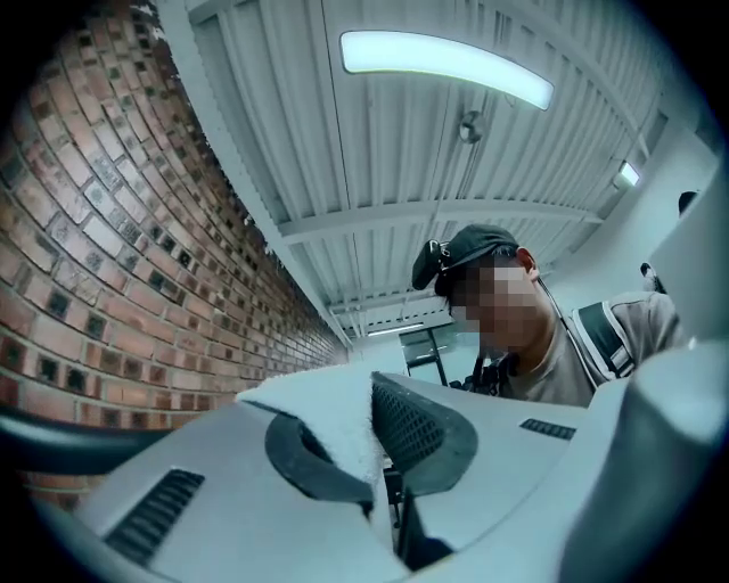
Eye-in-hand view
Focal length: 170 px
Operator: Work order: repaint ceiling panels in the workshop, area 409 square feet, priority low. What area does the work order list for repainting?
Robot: The work order lists an area of 409 square feet.
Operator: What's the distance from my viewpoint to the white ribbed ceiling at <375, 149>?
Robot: approximately 1.01 m
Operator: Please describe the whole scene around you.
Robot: You are looking up through a fisheye view at a room with a brick wall on the left and a white ribbed ceiling with lit lamps. A person in a cap and a greyish shirt with a strap over the shoulder stands on the right, looking down. In the foreground is a pale surface with dark vents and a dark-rimmed opening holding something white and rough-textured.
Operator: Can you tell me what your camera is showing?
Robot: A person in a dark cap with a device mounted on it is leaning over a pale surface with a dark-rimmed opening, next to a brick wall.
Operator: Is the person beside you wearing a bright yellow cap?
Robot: No, the cap is dark.
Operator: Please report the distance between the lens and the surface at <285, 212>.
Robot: approximately 1.37 m
